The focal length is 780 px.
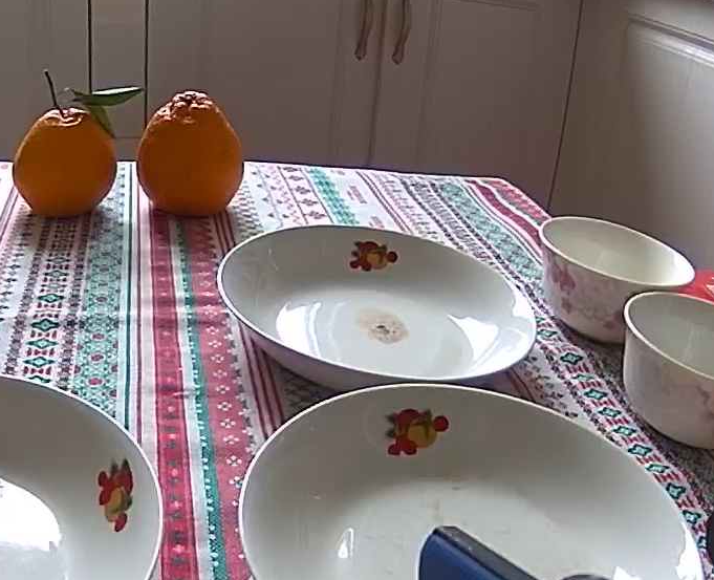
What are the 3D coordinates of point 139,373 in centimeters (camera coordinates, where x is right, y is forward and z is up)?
(-11.0, 38.7, -4.3)

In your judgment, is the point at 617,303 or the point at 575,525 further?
the point at 617,303

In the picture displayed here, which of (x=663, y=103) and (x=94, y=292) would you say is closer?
(x=94, y=292)

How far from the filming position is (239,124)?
49.02 inches

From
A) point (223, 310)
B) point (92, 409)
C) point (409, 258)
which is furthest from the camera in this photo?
point (409, 258)

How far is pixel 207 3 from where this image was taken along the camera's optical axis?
113.9 cm

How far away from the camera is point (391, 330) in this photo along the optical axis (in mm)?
462

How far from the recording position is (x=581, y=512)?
1.056ft

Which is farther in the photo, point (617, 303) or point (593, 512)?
point (617, 303)

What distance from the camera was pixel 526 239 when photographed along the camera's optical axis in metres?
0.649

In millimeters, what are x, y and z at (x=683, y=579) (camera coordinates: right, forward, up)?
(131, 268, -105)

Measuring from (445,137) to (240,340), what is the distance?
3.274ft

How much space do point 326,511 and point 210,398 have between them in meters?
0.104

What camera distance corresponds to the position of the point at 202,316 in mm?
449

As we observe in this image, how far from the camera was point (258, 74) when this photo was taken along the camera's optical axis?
3.991 feet

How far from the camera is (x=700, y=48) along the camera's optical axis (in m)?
1.038

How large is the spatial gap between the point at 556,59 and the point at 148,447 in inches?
48.05

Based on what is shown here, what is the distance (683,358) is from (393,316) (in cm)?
18.3

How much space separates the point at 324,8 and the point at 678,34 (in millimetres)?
559

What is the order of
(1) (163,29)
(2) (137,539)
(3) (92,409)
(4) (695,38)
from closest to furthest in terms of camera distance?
(2) (137,539), (3) (92,409), (4) (695,38), (1) (163,29)

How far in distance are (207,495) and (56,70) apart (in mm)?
984

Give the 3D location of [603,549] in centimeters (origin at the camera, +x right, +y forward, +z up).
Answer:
(10.8, 30.5, -10.4)

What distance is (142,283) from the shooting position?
18.79 inches
